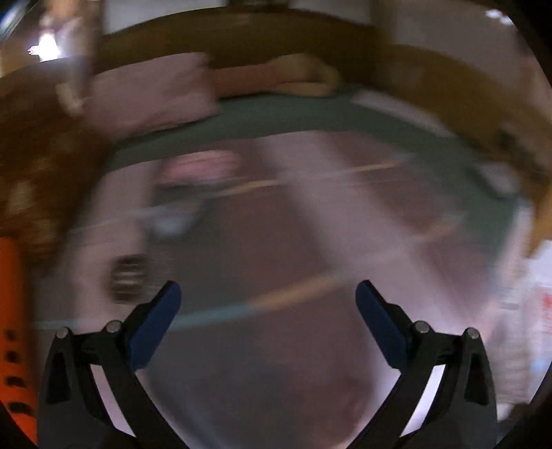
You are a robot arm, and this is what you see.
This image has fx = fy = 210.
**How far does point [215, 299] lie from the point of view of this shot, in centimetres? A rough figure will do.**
24cm

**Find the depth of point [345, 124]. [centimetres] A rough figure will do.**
60cm

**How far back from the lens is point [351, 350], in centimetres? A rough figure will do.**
19cm

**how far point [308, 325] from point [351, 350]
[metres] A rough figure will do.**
0.06m

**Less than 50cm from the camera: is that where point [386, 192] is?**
yes

